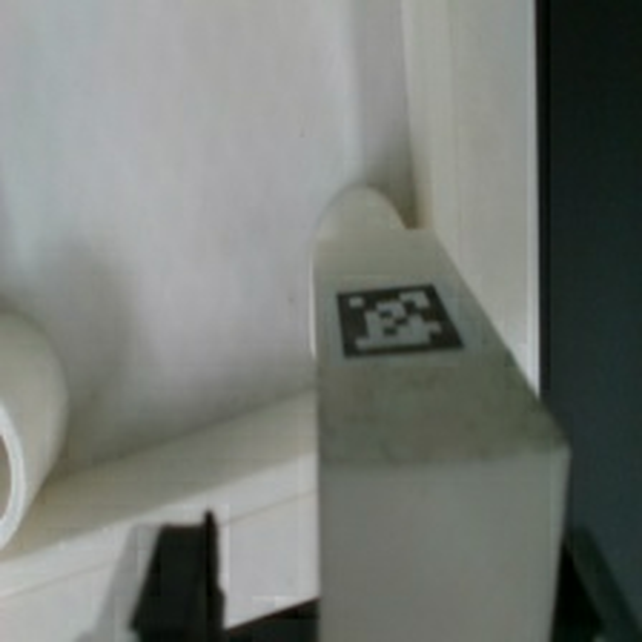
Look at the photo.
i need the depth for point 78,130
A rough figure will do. 5 inches
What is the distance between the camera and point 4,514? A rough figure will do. 5 inches
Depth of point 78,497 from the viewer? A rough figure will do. 6 inches
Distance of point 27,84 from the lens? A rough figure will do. 5 inches
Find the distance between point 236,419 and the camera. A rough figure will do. 6 inches
